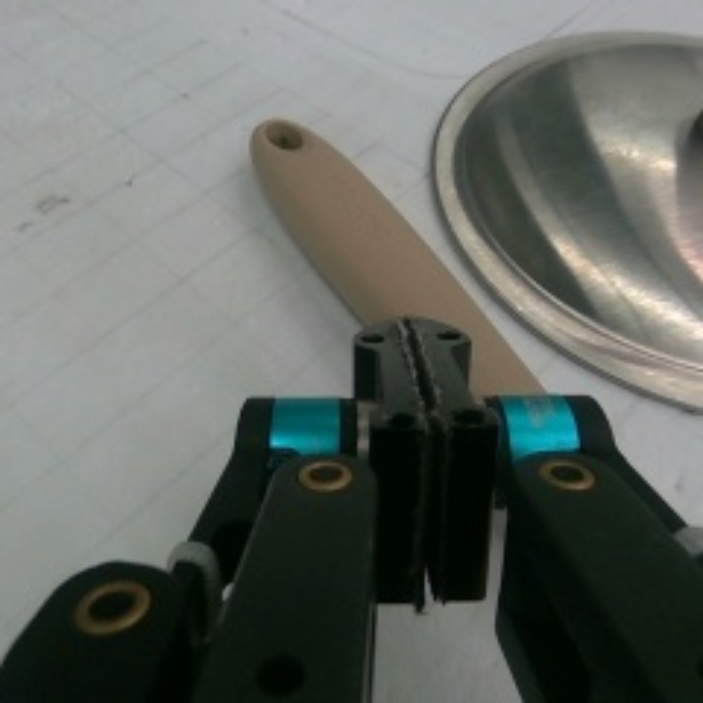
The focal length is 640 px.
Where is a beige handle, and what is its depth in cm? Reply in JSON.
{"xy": [367, 253], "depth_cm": 13.9}
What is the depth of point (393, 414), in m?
0.076
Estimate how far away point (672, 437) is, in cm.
13.3
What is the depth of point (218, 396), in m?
0.137
